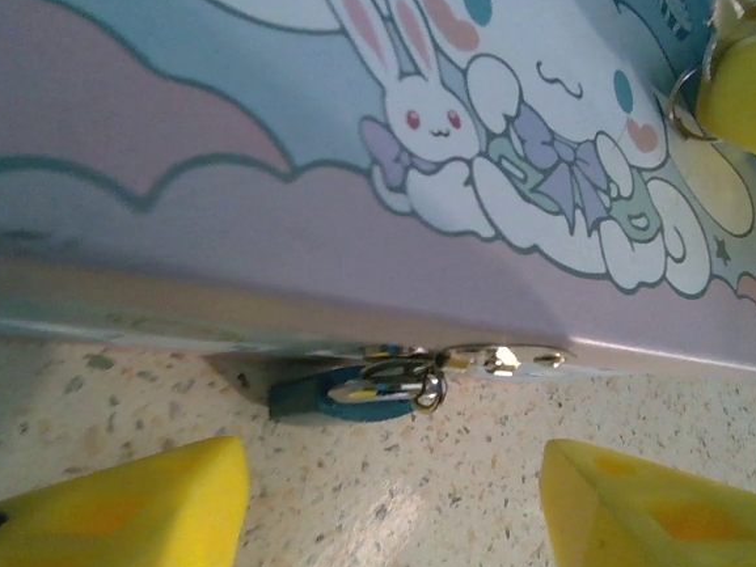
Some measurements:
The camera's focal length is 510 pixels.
(1) From the wrist camera view, how far is the tiny teal-blue padlock at 341,394 from the fingertips?
Solution: 16mm from the fingertips.
(2) how far the metal hasp at 499,358 from gripper fingers
Solution: 35mm, roughly.
(3) How far from the tips of my gripper is the pale blue cartoon box at 229,136?
Solution: approx 68mm
